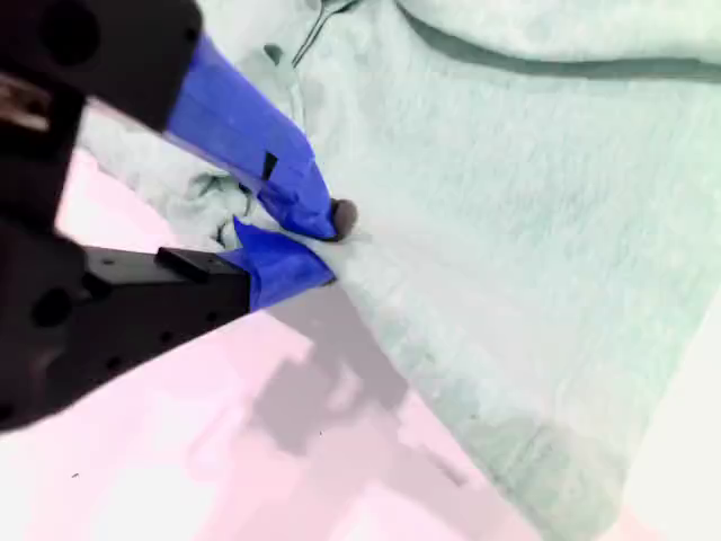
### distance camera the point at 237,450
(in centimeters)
21.1

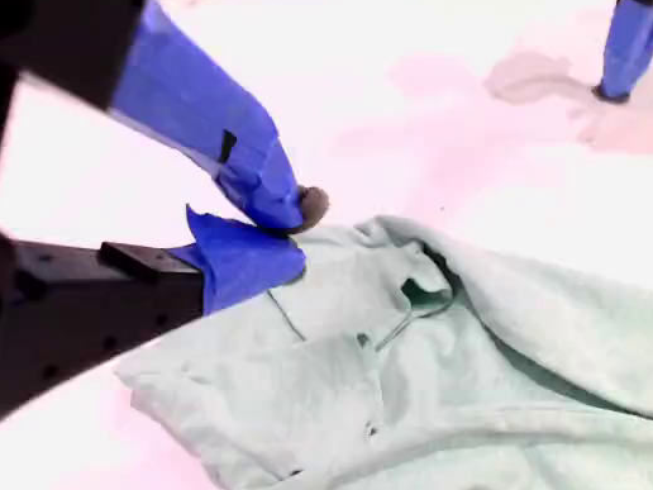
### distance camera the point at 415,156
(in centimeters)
26.1

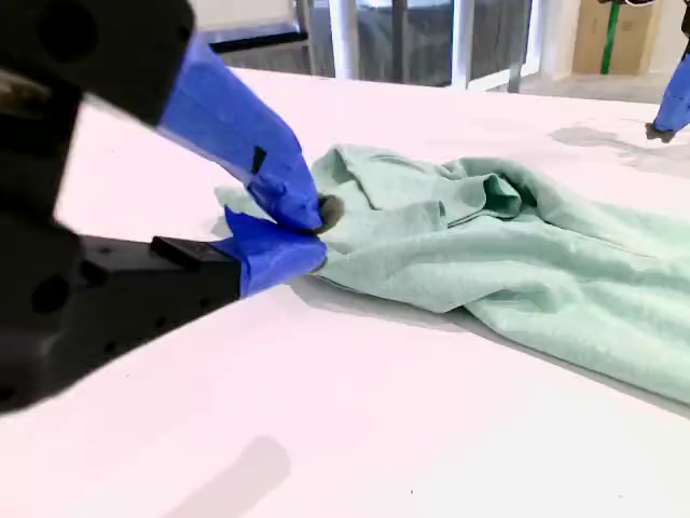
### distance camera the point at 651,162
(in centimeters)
27.1

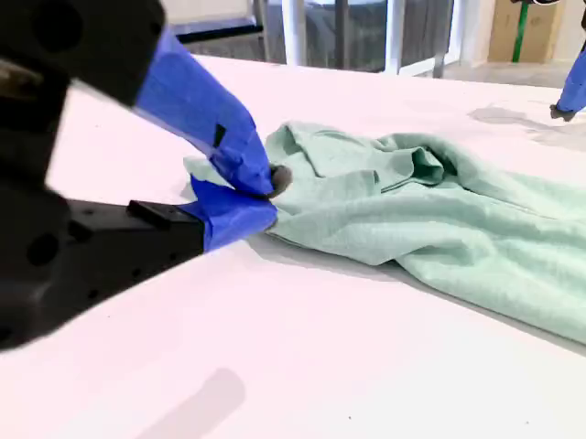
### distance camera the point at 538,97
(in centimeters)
33.9

